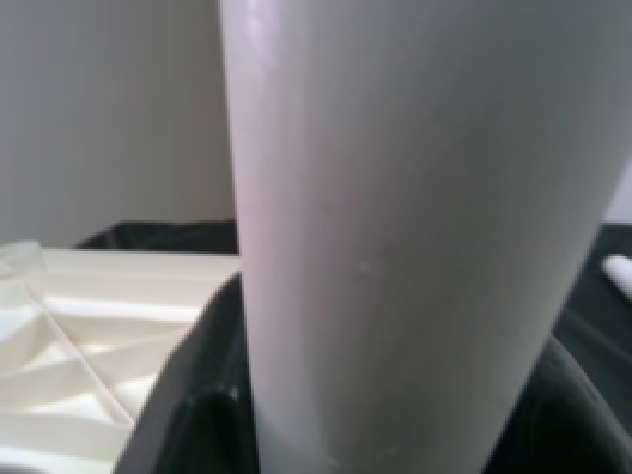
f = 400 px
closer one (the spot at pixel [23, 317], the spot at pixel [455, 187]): the spot at pixel [455, 187]
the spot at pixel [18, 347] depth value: 0.34 metres
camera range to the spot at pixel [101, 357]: 0.33 metres
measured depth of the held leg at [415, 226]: 0.05 metres
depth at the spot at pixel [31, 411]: 0.28 metres
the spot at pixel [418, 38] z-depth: 0.04 metres
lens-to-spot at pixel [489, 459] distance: 0.06 metres
